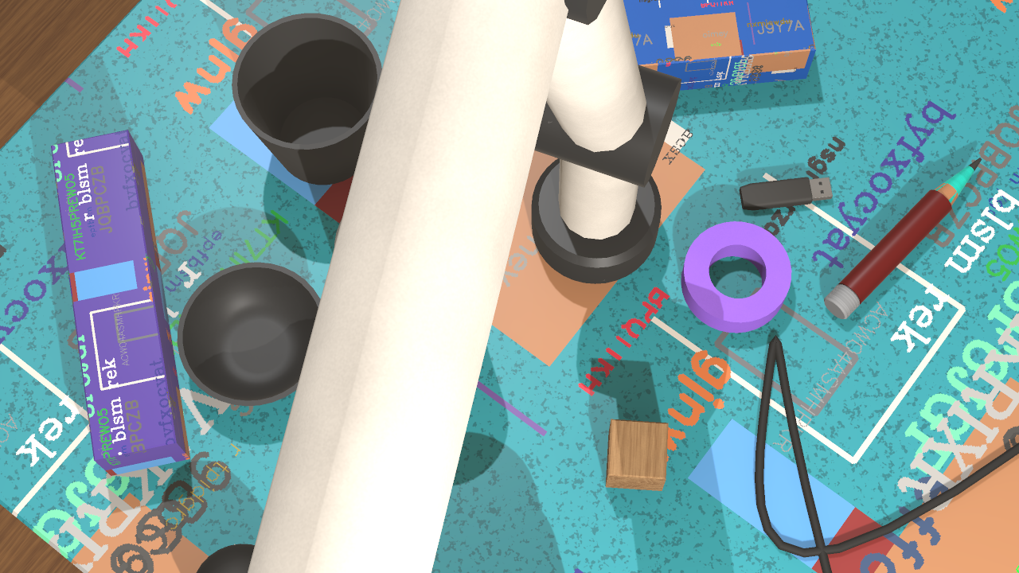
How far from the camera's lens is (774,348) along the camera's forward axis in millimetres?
918

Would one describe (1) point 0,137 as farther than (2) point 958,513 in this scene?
Yes

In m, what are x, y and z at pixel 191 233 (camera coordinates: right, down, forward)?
(-0.184, -0.031, 0.951)

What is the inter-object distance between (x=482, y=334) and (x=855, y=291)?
0.554 metres

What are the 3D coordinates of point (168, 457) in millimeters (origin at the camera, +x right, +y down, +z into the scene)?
(-185, 93, 894)

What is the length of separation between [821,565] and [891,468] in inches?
2.67

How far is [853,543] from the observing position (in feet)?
2.892

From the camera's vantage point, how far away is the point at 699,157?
96.2 centimetres

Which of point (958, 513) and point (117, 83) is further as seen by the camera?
point (117, 83)

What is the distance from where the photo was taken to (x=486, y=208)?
0.395 metres

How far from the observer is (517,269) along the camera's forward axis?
3.086 feet

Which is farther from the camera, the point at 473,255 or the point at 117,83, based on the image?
the point at 117,83

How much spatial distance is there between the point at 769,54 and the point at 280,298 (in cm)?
31.1

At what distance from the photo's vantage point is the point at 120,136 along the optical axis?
3.049 feet

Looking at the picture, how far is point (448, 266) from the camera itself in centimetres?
38.9

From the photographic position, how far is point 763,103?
3.191 feet

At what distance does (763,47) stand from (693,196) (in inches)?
3.68

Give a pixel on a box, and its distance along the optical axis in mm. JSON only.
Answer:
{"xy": [119, 304], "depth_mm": 896}
